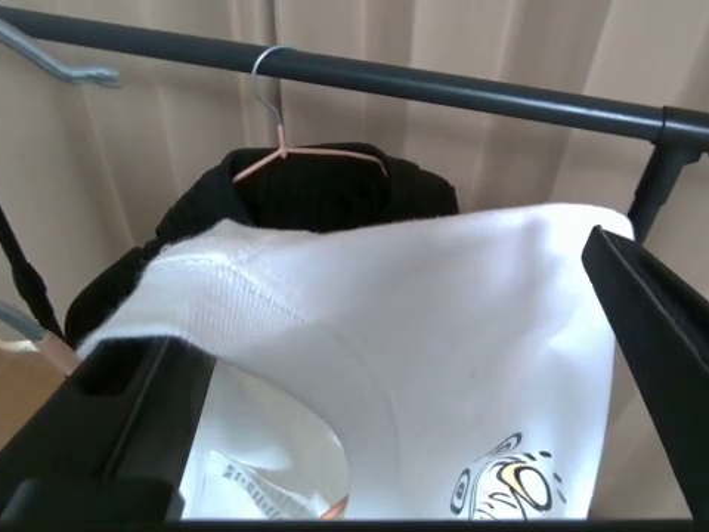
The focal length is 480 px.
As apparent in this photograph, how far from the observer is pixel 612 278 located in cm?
13.1

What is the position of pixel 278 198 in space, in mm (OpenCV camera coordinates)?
(-73, -65, 467)

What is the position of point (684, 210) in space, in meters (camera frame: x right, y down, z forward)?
(0.420, -0.070, 0.584)

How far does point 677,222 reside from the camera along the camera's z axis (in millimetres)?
596

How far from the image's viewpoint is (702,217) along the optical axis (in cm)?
58.1

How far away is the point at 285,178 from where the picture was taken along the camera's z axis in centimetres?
46.4

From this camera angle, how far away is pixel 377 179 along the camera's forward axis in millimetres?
492

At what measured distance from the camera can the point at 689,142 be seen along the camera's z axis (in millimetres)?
304

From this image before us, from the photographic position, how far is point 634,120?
310mm

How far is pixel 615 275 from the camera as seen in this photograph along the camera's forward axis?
5.09 inches

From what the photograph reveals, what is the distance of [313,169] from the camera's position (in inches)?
18.68
